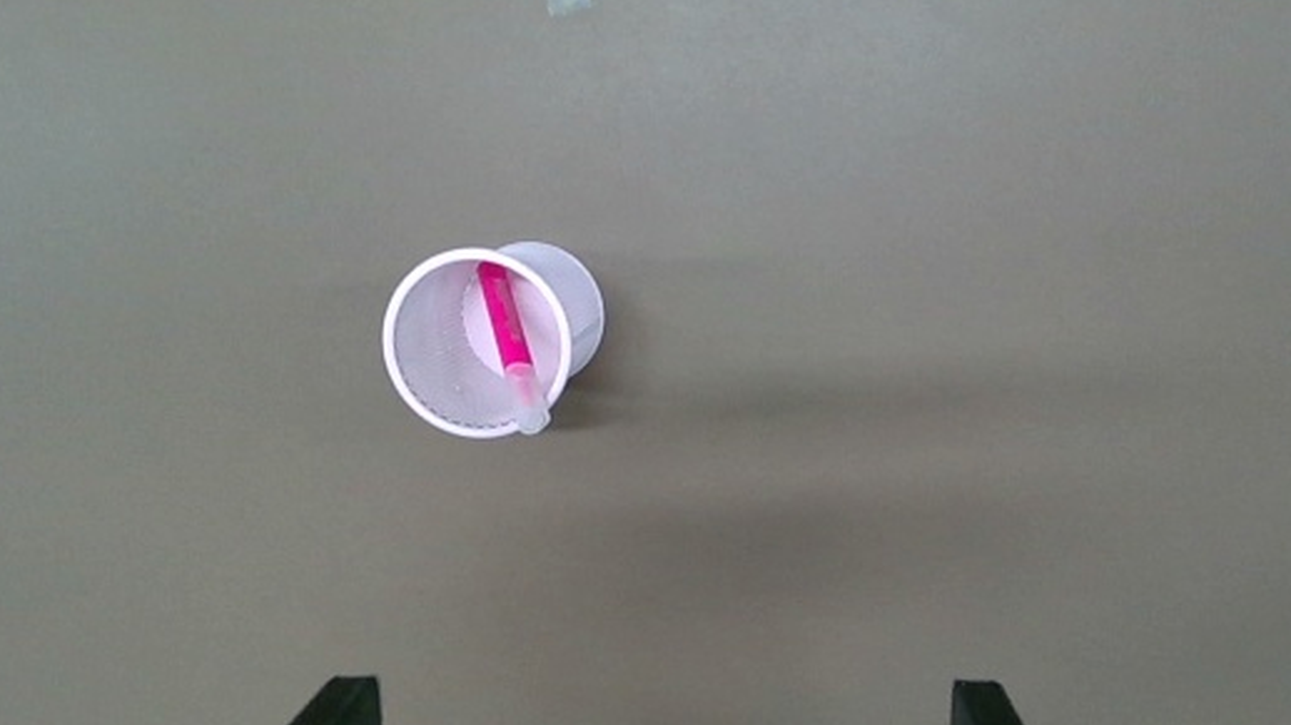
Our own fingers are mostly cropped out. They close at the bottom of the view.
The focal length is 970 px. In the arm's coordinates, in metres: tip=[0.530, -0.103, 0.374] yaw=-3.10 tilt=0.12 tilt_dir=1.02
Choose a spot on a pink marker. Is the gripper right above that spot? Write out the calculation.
Pink marker: at (507, 330)
Spot straight below the gripper: (758, 319)
Offset right in the picture ≈ -0.124 m
Offset up in the picture ≈ 0.007 m
Picture right, in the arm's axes = (cos(yaw), sin(yaw)) = (cos(-3.10), sin(-3.10)) = (-0.999, -0.042)
Picture up, in the arm's axes = (-sin(yaw), cos(yaw)) = (0.042, -0.999)
Move = offset right × picture right + offset up × picture up = -0.124 × (-0.999, -0.042) + 0.007 × (0.042, -0.999) = (0.124, -0.002) m
Target = tip + move = (0.530, -0.103) + (0.124, -0.002) = (0.654, -0.105) m
Length of the move = √(0.124² + (-0.002)²) = 0.124 m
Lined up (within 0.02 m)? 0.124 ≥ 0.02, so no
